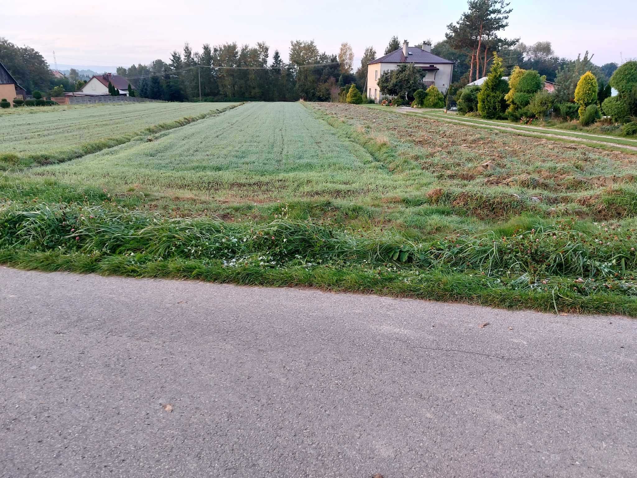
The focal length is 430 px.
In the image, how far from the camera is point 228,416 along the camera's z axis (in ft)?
8.01

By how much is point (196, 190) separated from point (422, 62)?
59.2m

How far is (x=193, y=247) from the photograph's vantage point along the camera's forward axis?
16.7 ft

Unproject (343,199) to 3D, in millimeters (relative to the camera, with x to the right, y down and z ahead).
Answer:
(472, -727, 7941)

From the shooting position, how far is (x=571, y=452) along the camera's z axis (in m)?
2.22

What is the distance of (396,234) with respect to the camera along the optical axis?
5.61 m

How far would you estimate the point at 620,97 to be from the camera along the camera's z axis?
1934cm

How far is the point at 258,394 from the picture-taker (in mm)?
2629

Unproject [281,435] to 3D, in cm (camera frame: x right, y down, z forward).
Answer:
(-20, 106, 231)

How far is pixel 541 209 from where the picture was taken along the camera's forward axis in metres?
7.38

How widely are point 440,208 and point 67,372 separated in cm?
621

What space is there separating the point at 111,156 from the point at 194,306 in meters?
11.2

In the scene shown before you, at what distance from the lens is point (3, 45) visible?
75000 millimetres

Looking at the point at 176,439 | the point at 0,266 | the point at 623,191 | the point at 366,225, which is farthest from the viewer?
the point at 623,191

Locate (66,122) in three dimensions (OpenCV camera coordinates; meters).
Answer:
(-15.35, -7.07, 25.94)

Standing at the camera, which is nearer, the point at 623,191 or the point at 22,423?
the point at 22,423

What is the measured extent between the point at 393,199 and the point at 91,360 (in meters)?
6.11

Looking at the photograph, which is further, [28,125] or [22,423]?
[28,125]

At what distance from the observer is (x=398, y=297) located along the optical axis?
4.08 m

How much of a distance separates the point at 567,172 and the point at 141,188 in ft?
32.5

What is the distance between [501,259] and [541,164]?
26.5ft

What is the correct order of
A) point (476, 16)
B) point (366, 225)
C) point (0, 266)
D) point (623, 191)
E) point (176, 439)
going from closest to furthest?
point (176, 439) < point (0, 266) < point (366, 225) < point (623, 191) < point (476, 16)

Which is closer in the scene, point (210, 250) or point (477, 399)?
point (477, 399)
